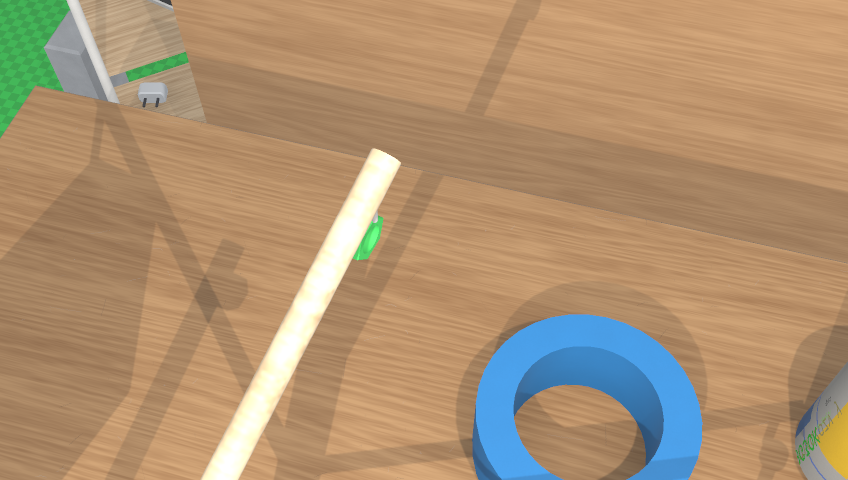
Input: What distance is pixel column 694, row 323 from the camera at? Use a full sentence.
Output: Pixel column 694, row 323 has a depth from the camera of 57.1 centimeters.
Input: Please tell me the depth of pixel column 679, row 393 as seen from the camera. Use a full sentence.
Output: Measured from the camera, pixel column 679, row 393 is 49.5 centimeters away.
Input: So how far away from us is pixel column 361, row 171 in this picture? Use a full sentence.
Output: Relative to the camera, pixel column 361, row 171 sits at a depth of 25.0 centimeters.
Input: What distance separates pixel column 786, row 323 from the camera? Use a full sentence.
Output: Measured from the camera, pixel column 786, row 323 is 57.1 centimeters away.
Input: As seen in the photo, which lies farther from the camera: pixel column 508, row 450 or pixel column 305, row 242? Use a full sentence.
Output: Between pixel column 508, row 450 and pixel column 305, row 242, the more distant from the lens is pixel column 305, row 242.
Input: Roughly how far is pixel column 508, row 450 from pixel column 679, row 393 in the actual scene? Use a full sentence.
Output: distance from pixel column 508, row 450 to pixel column 679, row 393 is roughly 9.4 centimeters
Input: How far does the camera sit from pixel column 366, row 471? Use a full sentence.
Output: Pixel column 366, row 471 lies at roughly 52.2 centimeters from the camera.
